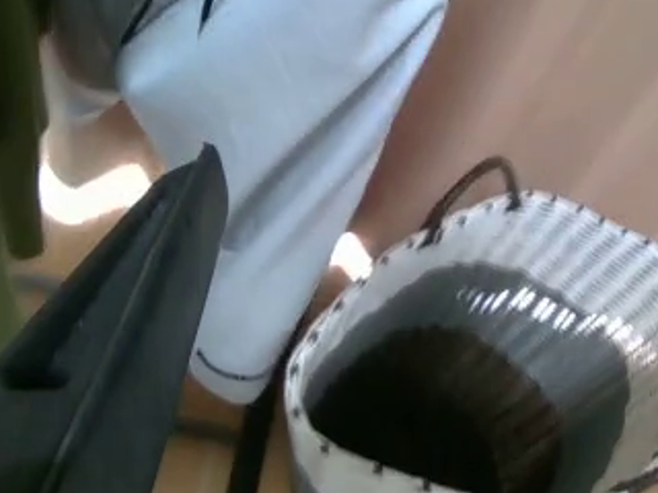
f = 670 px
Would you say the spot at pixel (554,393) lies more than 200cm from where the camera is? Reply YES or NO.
NO

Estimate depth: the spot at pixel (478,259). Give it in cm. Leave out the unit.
91.4

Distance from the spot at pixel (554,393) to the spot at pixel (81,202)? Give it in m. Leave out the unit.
0.792

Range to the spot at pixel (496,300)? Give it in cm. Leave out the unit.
100.2

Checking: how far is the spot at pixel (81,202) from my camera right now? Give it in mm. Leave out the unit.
1094

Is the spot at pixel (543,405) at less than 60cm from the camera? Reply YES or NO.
NO

